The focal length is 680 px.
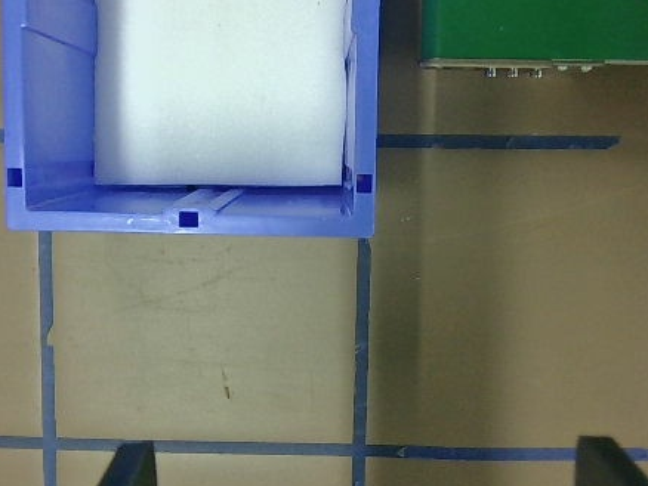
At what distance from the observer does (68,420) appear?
1.765 feet

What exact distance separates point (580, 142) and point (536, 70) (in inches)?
2.67

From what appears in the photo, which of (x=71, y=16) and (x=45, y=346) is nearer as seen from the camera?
(x=71, y=16)

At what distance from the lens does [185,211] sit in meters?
0.375

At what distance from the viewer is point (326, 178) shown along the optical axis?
0.474 metres

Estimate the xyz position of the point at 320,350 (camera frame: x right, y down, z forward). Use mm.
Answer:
(-3, 82, 525)

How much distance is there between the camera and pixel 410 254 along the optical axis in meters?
0.512

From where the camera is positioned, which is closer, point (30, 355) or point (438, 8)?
point (438, 8)

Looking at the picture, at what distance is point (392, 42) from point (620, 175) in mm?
191

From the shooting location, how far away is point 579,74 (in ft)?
1.602

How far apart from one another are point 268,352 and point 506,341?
0.180 metres

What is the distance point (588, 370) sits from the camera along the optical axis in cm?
52.4

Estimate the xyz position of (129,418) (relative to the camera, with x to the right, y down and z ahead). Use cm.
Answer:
(-15.1, 13.7, 53.7)

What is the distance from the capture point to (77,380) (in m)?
0.533

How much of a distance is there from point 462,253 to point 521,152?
0.279 ft

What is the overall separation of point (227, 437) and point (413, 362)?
0.511 ft

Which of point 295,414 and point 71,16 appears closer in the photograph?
point 71,16

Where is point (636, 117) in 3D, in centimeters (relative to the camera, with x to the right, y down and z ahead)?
(22.5, -9.1, 49.3)

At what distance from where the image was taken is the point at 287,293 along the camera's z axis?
51.8cm

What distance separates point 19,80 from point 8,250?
7.44 inches

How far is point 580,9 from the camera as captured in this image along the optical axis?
1.346ft
